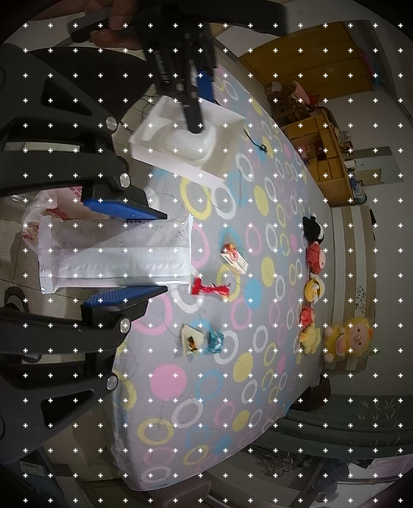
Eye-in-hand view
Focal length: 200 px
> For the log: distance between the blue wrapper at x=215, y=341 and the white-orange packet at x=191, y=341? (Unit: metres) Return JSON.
{"value_m": 0.066}
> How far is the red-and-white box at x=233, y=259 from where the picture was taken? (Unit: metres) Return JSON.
{"value_m": 0.519}
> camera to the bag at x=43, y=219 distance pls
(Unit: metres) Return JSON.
{"value_m": 0.086}
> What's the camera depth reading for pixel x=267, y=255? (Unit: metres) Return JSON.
{"value_m": 0.705}
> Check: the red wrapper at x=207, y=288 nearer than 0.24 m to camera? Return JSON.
{"value": false}
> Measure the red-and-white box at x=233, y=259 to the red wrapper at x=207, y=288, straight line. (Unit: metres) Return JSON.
{"value_m": 0.121}
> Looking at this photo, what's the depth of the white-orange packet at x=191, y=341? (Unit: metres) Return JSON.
{"value_m": 0.422}
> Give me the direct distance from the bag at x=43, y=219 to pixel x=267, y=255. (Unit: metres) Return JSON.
{"value_m": 0.697}
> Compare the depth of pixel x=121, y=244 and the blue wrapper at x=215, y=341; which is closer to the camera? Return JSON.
{"value": "pixel x=121, y=244"}
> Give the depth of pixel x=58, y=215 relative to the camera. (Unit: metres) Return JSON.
{"value_m": 0.543}
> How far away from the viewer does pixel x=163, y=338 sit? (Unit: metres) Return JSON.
{"value_m": 0.371}
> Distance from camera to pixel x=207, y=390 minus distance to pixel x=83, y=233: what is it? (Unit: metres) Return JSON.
{"value_m": 0.348}
